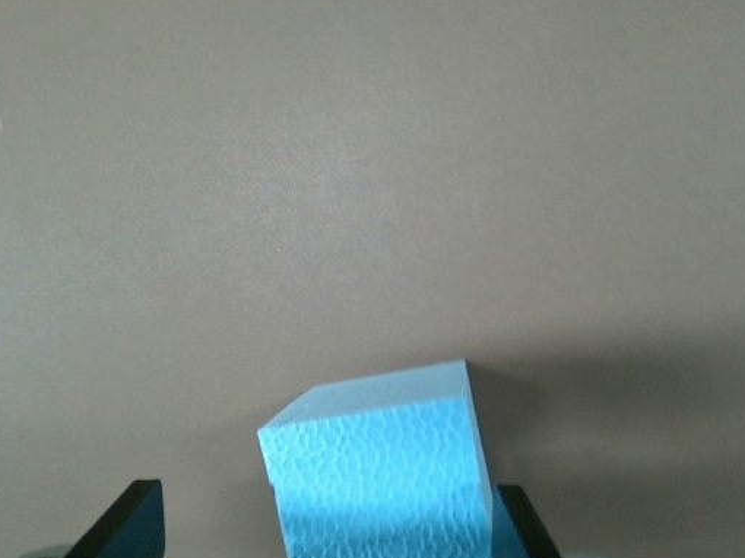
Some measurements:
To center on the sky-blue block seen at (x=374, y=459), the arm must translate right.
